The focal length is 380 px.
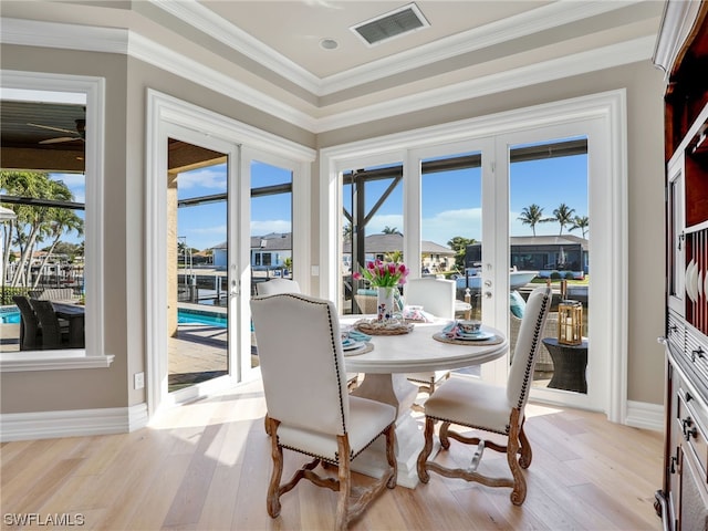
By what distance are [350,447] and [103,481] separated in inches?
54.9

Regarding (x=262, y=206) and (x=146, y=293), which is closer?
(x=146, y=293)

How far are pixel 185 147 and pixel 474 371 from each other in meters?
3.11

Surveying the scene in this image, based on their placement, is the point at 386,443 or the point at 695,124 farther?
the point at 386,443

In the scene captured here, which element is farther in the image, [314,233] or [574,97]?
[314,233]

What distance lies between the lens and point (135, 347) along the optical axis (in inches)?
101

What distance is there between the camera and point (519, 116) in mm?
2986

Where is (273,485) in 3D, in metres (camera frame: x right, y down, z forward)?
(-0.35, 0.97, 1.66)

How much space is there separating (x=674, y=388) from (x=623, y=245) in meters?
1.47

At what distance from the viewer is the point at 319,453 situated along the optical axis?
1553 millimetres

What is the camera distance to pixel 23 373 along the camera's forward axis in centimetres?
240

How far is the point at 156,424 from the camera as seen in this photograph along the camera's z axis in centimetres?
261

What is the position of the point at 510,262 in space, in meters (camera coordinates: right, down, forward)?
(1.31, -0.02, 3.15)

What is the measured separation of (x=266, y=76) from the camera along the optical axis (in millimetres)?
3158

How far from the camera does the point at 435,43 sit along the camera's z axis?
2.97m

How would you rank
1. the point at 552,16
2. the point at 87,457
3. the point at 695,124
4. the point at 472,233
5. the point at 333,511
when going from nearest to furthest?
the point at 695,124
the point at 333,511
the point at 87,457
the point at 552,16
the point at 472,233

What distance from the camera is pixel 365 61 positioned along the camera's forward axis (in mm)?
3242

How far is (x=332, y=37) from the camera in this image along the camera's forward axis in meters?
2.88

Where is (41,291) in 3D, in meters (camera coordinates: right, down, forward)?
(-2.27, 0.19, 2.74)

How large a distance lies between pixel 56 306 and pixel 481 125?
357 cm

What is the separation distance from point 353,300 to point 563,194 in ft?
7.31

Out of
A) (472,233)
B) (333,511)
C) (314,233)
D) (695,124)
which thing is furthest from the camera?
(314,233)

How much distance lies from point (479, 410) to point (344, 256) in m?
2.59
